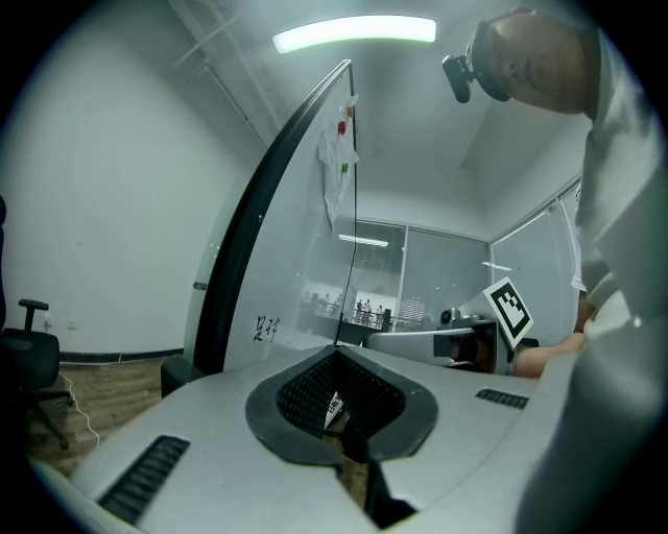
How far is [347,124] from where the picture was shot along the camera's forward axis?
0.971ft

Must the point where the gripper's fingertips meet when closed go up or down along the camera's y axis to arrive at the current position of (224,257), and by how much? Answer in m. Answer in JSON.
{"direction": "up", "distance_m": 0.061}

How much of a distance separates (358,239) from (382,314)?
0.999m

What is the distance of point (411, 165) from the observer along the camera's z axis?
2.166m

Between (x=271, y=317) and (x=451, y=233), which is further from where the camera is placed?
(x=451, y=233)

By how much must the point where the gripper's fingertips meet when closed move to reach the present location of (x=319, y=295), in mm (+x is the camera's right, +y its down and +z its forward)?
(-40, 12, 263)

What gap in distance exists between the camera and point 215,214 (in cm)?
171.7

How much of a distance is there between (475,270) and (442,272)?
52.7 cm

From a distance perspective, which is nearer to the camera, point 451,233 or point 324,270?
point 324,270

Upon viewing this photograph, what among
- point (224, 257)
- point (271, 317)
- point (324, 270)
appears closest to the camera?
point (224, 257)

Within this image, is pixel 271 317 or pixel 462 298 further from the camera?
pixel 462 298

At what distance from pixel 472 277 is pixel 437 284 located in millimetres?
537

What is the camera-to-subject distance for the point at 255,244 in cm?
11.5

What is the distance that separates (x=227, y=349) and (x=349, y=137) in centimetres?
48.6

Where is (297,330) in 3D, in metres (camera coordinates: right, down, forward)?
(-0.061, 0.106, 0.257)

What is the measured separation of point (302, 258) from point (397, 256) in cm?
189.5

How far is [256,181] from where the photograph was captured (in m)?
0.105

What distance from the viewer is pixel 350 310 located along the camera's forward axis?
6.067 ft

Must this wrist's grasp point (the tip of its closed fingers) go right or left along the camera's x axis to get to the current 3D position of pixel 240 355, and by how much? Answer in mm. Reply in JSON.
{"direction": "left", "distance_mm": 87}

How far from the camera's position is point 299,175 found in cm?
15.7

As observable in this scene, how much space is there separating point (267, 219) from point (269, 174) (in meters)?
0.037

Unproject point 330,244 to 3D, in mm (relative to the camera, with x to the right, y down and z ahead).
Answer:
(-7, -58, 377)

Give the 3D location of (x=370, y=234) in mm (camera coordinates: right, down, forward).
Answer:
(489, -458, 2029)

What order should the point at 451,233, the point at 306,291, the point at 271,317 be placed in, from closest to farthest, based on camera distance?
the point at 271,317
the point at 306,291
the point at 451,233

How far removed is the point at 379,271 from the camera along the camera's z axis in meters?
1.898

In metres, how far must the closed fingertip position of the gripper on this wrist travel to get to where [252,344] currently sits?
0.088

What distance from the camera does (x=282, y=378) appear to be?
0.200 ft
